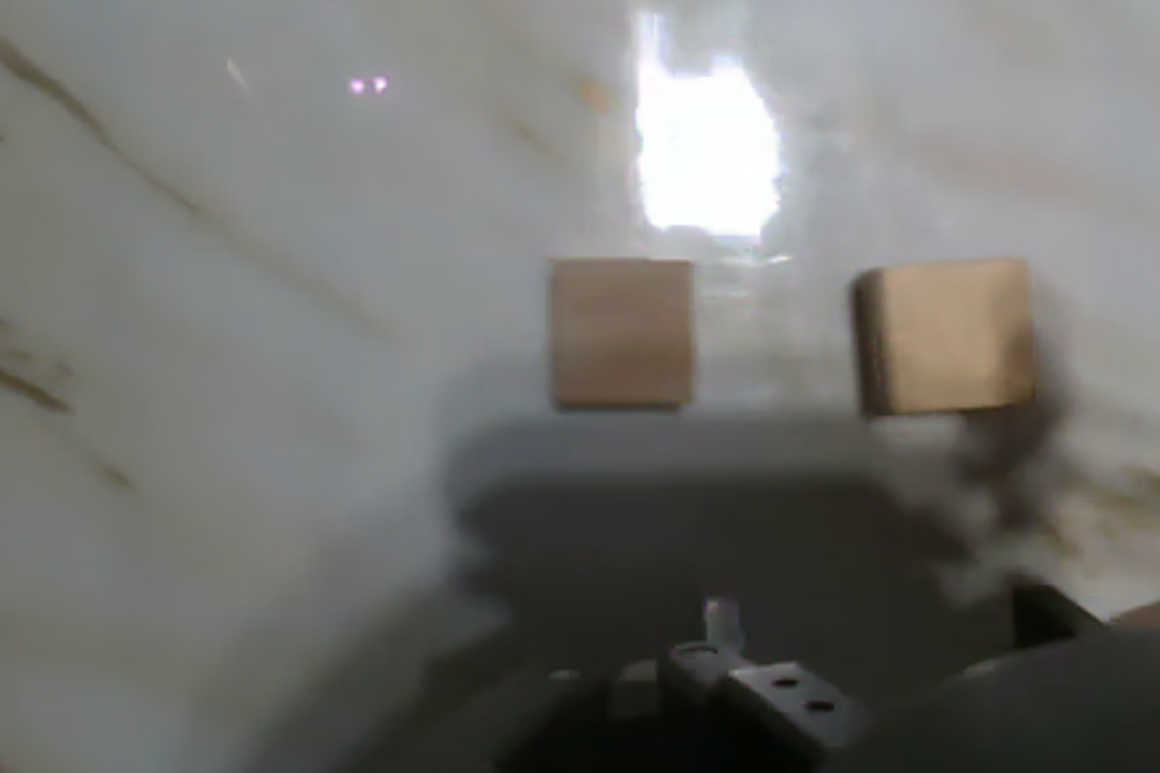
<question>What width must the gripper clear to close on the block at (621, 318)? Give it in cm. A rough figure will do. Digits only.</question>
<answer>3</answer>
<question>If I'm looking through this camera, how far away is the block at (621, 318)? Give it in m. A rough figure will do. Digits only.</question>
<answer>0.24</answer>
